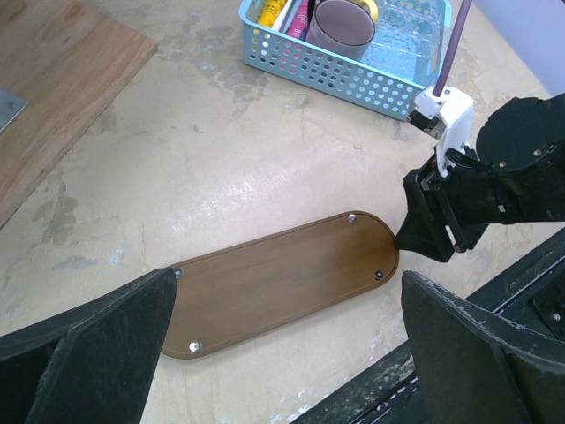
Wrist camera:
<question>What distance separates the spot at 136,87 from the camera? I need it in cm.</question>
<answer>52.2 cm</answer>
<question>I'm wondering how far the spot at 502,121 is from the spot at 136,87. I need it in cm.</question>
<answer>45.0 cm</answer>
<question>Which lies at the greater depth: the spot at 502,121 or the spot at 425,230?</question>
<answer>The spot at 425,230</answer>
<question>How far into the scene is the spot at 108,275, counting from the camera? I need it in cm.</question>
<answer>42.6 cm</answer>
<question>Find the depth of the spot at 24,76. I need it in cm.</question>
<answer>48.5 cm</answer>
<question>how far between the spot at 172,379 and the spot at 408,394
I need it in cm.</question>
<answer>26.4 cm</answer>
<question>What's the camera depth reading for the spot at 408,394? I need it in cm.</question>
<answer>43.1 cm</answer>
